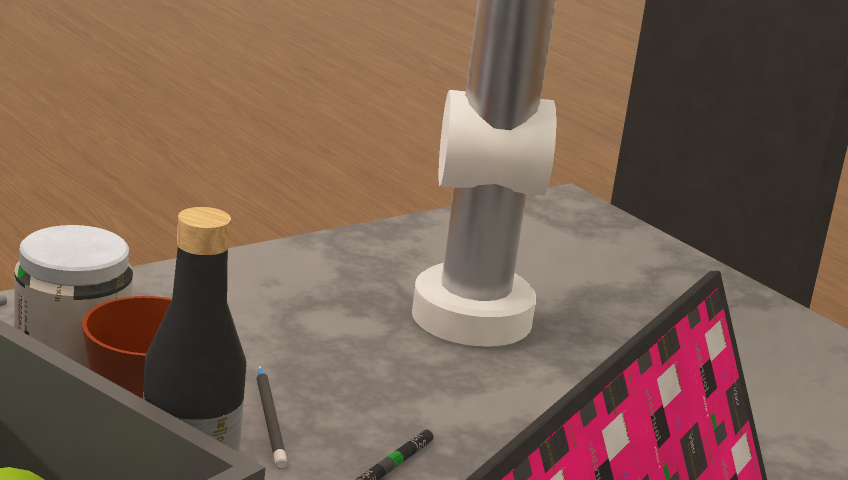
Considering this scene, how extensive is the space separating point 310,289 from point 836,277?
2.208 metres

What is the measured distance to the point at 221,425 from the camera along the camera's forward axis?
3.004ft

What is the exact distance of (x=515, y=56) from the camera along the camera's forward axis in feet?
3.923

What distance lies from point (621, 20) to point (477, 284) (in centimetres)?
394.6

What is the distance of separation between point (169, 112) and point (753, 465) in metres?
2.954

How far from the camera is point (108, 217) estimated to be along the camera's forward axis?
10.445 ft

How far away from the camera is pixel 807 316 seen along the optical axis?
1.413 m

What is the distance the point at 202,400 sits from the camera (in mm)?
902

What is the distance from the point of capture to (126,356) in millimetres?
1043

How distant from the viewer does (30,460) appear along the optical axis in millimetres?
978

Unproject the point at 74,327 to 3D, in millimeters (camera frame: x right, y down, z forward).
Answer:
(-250, 63, 1110)

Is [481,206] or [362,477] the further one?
[481,206]

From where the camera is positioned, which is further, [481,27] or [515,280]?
[515,280]

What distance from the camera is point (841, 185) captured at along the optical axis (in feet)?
12.684

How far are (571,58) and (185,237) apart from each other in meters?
3.832

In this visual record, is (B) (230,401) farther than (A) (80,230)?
No

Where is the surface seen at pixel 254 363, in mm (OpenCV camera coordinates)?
(-133, 97, 1215)

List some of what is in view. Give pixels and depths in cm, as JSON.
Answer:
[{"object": "bottle", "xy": [199, 335], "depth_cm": 89.5}]
